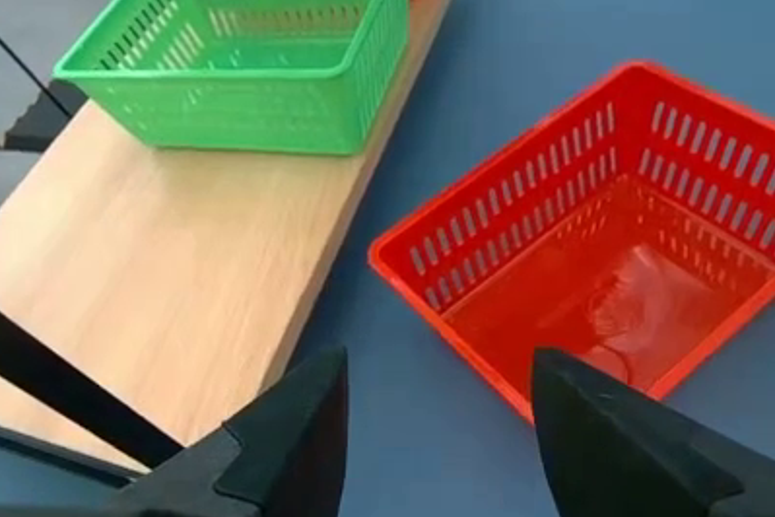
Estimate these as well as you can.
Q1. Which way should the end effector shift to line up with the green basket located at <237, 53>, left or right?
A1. Left.

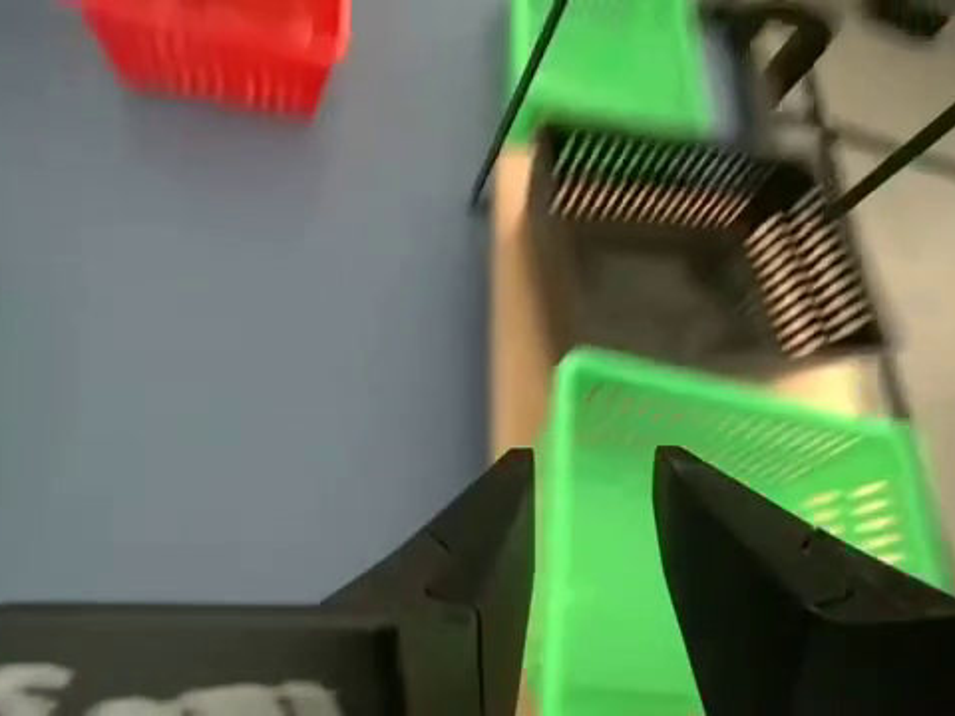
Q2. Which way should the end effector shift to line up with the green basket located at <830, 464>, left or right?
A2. Right.

